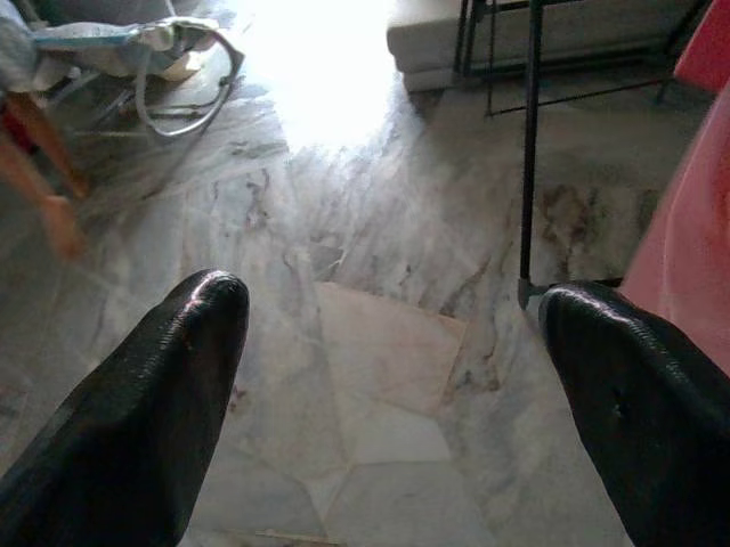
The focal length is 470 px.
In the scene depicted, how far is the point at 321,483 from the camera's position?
27.99 inches

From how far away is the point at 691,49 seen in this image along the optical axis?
1.269ft

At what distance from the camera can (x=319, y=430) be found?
762 millimetres

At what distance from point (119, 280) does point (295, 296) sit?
42.3cm

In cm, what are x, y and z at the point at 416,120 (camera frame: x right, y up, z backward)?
(13.0, 41.4, -124.9)

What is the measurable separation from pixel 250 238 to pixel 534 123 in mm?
650

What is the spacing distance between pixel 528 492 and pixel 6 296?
116.0 centimetres

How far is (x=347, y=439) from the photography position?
2.453ft

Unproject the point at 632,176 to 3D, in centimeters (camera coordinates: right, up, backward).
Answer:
(58.1, 21.2, -100.8)

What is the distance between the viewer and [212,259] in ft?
3.368

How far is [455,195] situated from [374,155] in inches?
10.13

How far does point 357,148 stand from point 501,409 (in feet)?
2.480

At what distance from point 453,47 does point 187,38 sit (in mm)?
742

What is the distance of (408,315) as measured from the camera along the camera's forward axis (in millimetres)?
871

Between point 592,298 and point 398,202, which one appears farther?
point 398,202

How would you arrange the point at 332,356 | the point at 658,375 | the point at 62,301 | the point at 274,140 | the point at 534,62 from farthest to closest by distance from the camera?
the point at 274,140
the point at 62,301
the point at 332,356
the point at 534,62
the point at 658,375

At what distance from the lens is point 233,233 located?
42.13 inches

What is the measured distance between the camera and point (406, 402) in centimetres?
77.1

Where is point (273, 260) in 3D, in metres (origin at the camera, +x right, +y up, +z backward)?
(-0.208, 0.026, -0.999)

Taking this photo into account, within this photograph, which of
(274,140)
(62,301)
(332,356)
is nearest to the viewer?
(332,356)

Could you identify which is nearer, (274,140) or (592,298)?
(592,298)

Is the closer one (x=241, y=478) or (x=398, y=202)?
(x=241, y=478)

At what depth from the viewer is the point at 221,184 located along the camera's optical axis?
118.9cm
